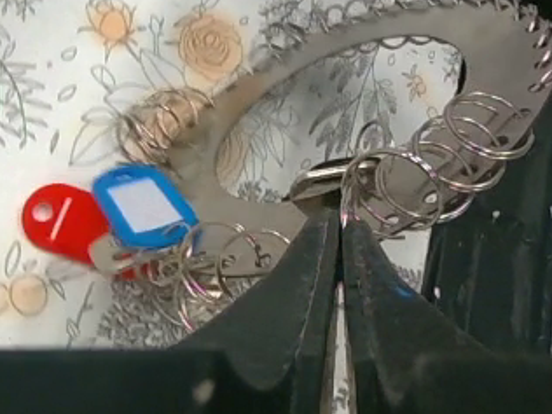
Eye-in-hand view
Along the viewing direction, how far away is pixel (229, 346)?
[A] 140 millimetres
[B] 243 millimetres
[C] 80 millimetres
[C]
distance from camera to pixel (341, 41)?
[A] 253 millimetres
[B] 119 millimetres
[A]
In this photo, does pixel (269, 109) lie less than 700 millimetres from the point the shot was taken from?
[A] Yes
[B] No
[A]
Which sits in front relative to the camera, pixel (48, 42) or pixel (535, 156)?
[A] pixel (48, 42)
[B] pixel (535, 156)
[A]
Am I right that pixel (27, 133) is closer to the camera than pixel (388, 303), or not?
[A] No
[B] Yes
[A]
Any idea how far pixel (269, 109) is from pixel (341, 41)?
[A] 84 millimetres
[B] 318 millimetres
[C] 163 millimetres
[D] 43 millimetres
[D]
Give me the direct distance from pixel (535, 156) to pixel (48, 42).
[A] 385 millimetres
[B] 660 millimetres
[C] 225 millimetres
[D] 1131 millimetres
[C]
